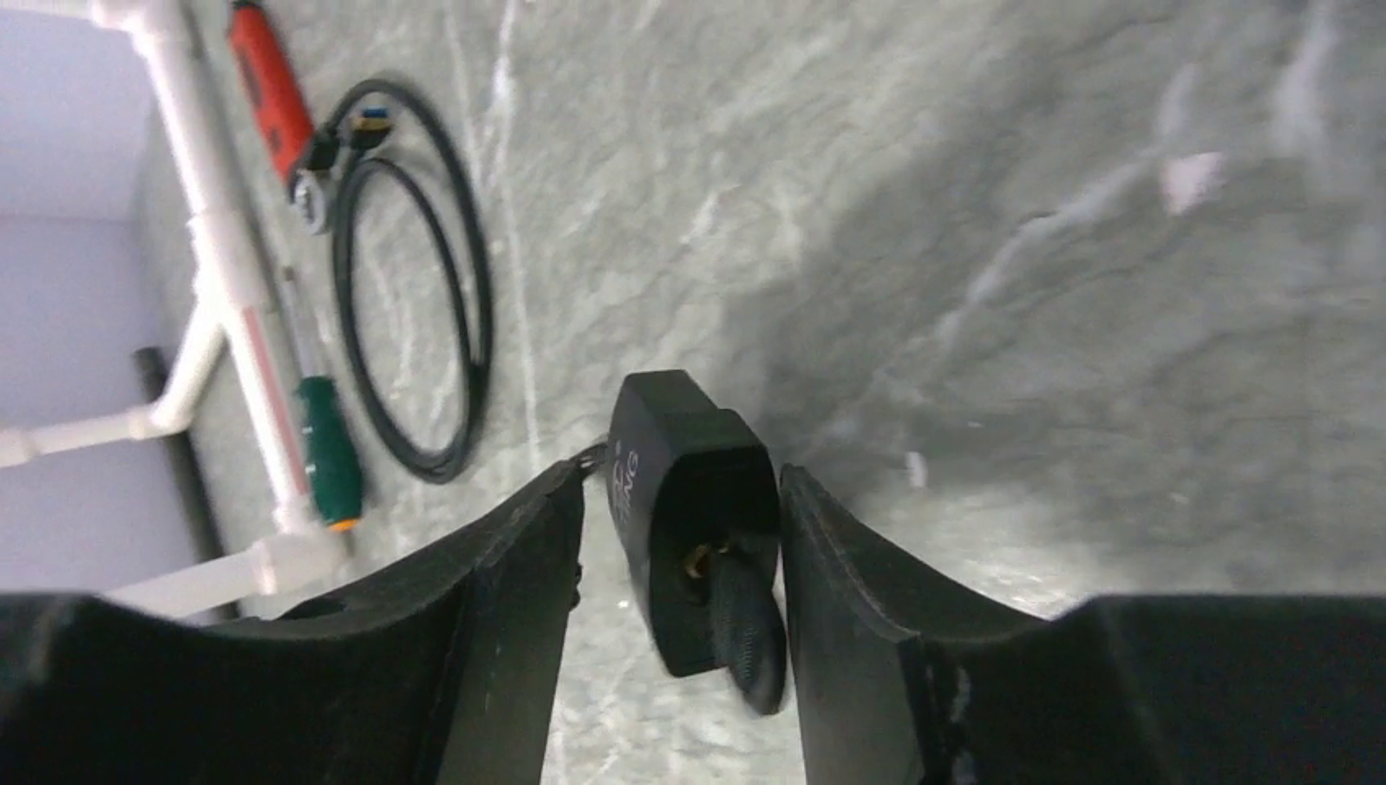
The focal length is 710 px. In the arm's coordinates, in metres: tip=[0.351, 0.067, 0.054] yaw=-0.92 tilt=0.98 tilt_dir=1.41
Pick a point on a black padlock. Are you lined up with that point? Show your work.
Black padlock: pixel (690, 470)
Spot straight below the gripper: (678, 478)
Offset right in the image: about 0.009 m
Offset up in the image: about 0.005 m
Image right, in the arm's axes = (cos(yaw), sin(yaw)) = (cos(-0.92), sin(-0.92)) = (0.606, -0.796)
Image up, in the arm's axes = (-sin(yaw), cos(yaw)) = (0.796, 0.606)
Move = offset right * image right + offset up * image up = 0.009 * (0.606, -0.796) + 0.005 * (0.796, 0.606) = (0.009, -0.004) m
Goal = tip + move = (0.351, 0.067) + (0.009, -0.004) = (0.360, 0.063) m
Distance to move = sqrt(0.009^2 + (-0.004)^2) = 0.010 m
Lined up (within 0.02 m)? 0.010 < 0.02, so yes
